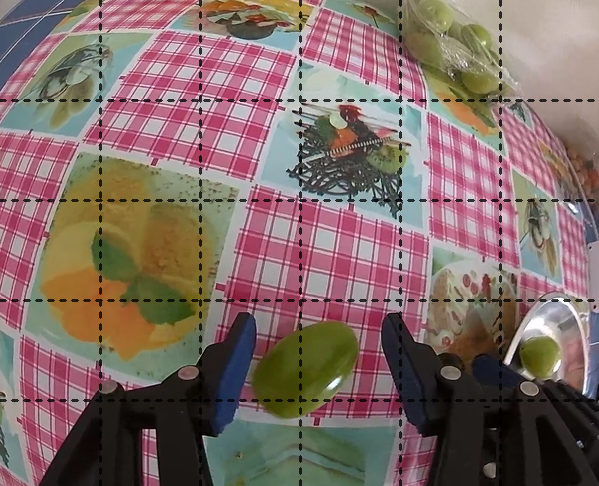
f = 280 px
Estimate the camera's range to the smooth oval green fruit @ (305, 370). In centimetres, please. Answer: 11.4
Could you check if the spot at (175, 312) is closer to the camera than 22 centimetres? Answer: yes
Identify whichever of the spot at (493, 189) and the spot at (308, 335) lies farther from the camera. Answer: spot at (493, 189)
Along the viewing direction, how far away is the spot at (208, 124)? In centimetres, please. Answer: 16.3
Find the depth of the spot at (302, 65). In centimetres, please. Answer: 19.6
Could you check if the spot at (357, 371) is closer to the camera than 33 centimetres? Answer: yes
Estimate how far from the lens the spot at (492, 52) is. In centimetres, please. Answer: 26.1
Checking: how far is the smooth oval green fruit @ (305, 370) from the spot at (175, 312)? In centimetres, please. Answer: 7.2
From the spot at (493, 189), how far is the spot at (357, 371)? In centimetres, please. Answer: 21.3
